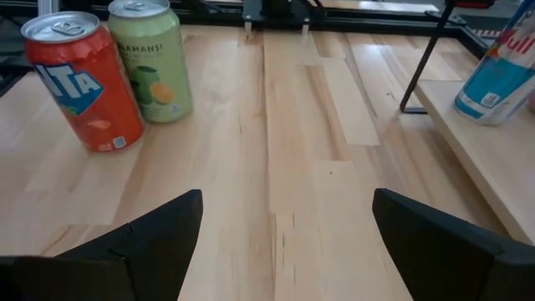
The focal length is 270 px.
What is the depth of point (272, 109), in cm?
35.3
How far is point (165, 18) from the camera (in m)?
0.247
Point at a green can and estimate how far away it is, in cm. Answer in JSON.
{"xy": [144, 23], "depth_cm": 23.8}
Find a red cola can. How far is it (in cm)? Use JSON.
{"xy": [71, 50], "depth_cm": 20.7}
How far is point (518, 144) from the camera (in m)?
0.266
